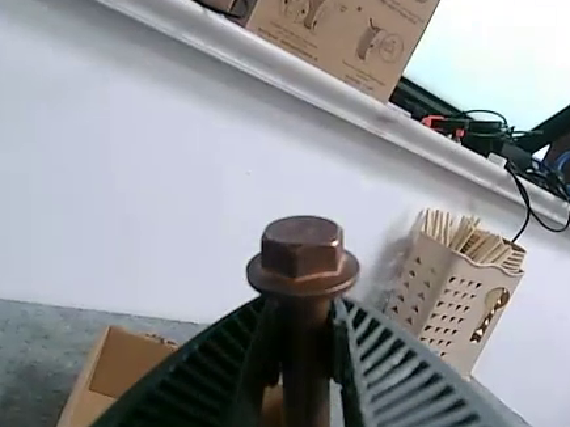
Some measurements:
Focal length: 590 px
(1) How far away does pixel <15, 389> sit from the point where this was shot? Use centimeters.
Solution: 37.8 cm.
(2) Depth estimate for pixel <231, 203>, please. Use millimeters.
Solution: About 556 mm from the camera.
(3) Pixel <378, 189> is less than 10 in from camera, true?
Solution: Nope
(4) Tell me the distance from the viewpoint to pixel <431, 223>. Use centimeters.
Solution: Maybe 70.1 cm.
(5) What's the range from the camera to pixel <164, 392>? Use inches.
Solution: Roughly 3.7 in.
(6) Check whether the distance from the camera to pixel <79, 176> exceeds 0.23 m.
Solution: Yep
